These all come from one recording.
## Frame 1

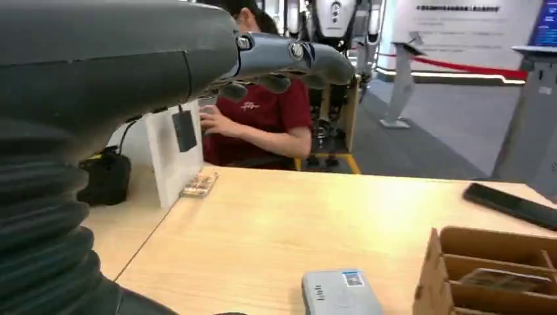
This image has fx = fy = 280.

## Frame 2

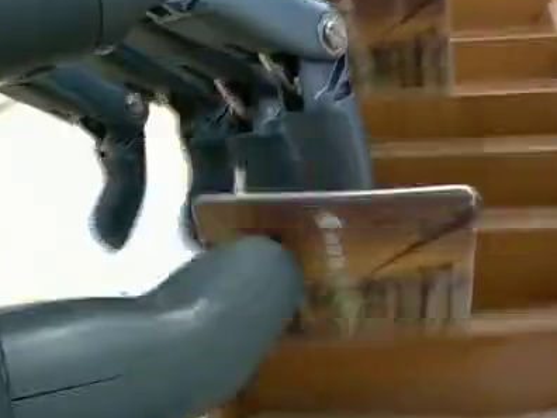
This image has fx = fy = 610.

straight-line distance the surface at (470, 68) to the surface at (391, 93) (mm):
35
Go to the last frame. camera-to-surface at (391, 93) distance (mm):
201
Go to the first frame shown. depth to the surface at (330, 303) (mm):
342
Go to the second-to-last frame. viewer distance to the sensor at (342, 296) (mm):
352
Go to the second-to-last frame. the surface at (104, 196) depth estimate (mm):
568
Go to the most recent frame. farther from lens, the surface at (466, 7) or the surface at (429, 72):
surface at (466, 7)
